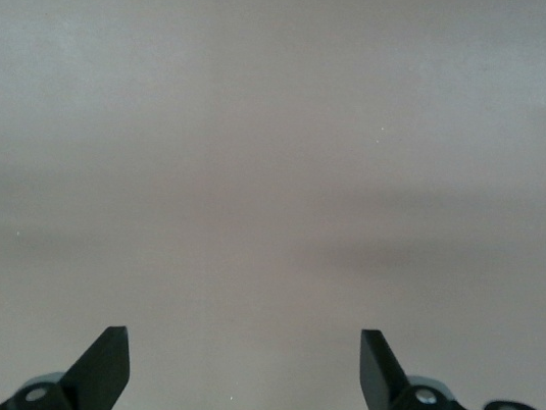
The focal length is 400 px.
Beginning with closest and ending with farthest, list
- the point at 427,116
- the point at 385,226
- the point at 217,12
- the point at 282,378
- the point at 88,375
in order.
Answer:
the point at 88,375
the point at 217,12
the point at 427,116
the point at 385,226
the point at 282,378

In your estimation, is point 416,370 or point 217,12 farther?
point 416,370

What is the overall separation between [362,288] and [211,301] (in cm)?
23.3

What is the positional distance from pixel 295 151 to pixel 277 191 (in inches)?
2.48

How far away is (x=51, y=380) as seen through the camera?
13.4cm

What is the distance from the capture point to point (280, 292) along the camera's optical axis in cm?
60.9

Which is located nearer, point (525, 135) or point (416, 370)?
point (525, 135)

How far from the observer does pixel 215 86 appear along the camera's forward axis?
0.54m

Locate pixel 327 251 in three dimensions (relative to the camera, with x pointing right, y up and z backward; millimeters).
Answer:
(81, -69, -596)

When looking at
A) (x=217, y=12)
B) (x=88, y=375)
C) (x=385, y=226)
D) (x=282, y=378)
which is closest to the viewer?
(x=88, y=375)

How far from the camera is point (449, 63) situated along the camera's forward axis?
0.54m

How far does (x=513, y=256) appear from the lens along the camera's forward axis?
60.5 cm

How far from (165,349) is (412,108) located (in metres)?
0.52

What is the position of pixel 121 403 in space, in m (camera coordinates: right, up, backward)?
(-0.246, -0.324, -0.648)

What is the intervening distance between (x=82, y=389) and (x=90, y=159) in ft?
1.63

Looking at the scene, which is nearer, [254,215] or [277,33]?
[277,33]

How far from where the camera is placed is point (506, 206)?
0.59 m

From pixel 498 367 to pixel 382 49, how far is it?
0.54m

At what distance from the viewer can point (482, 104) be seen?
0.55 m

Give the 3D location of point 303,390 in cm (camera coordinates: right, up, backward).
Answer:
(5.0, -30.2, -65.0)

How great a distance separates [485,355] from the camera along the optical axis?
64.2cm

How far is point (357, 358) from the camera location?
2.096 feet

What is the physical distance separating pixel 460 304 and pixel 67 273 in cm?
60.6
